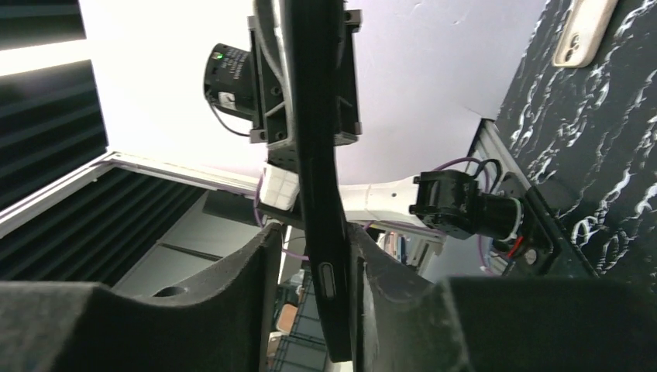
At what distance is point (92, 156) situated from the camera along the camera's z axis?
2.502 m

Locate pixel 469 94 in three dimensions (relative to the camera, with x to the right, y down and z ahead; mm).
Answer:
(292, -198, 693)

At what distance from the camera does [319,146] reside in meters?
0.106

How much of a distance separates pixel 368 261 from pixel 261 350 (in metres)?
0.049

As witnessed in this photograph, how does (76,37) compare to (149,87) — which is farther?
(76,37)

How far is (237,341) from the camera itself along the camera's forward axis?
0.266ft

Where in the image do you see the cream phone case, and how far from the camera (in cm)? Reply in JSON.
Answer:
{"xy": [583, 29], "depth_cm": 41.9}

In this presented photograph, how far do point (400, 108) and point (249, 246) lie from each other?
681 millimetres

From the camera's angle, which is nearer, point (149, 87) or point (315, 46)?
point (315, 46)

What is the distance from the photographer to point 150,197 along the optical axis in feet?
10.701

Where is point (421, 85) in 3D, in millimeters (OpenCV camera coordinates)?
(195, -218, 703)

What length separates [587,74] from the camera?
40.0cm

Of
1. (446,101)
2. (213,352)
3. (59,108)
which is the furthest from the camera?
(59,108)

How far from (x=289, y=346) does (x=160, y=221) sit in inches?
76.72

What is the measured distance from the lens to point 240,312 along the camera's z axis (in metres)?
0.084

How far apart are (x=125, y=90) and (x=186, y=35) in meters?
0.233

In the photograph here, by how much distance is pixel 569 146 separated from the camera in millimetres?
403

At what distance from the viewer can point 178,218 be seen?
360.7cm
